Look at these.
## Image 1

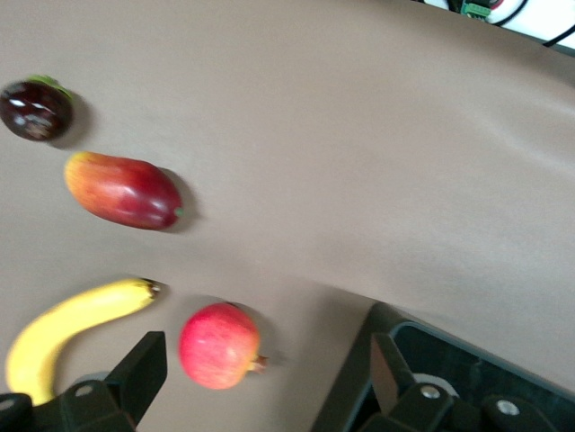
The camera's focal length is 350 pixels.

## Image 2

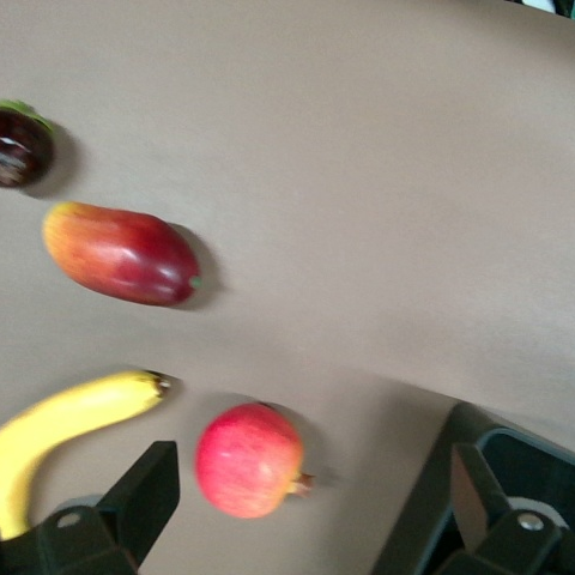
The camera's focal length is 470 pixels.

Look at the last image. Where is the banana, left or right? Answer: left
